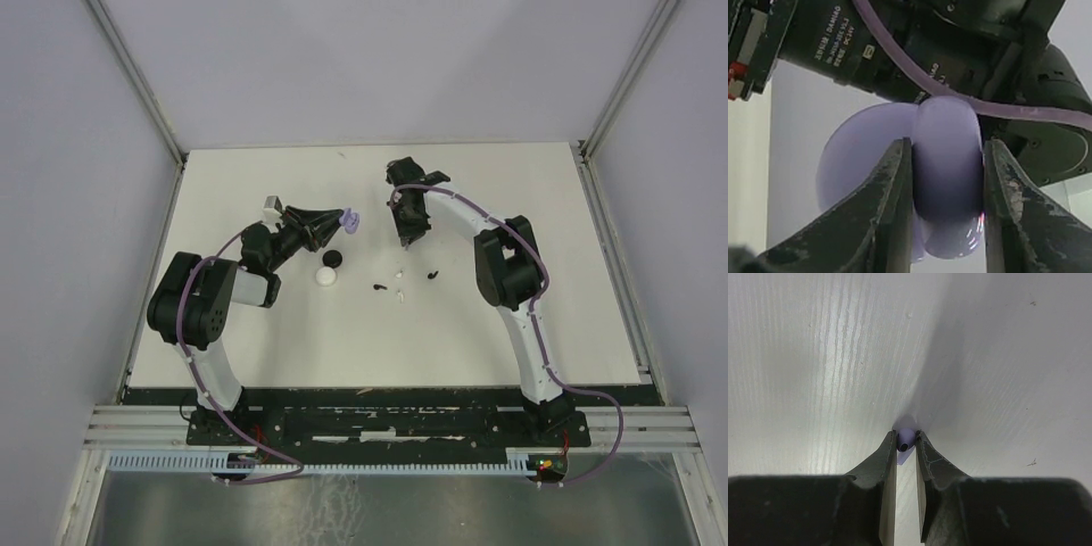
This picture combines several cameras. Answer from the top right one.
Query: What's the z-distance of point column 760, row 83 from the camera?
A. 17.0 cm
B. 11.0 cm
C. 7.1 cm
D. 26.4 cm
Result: D. 26.4 cm
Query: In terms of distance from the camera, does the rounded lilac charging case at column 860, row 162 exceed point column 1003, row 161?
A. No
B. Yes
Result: B. Yes
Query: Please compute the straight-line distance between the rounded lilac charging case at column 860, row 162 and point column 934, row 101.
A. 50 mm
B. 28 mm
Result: B. 28 mm
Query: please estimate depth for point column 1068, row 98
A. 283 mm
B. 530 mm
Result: A. 283 mm
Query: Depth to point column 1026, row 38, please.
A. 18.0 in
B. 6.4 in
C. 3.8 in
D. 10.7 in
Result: D. 10.7 in
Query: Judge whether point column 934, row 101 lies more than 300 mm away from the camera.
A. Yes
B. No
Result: B. No
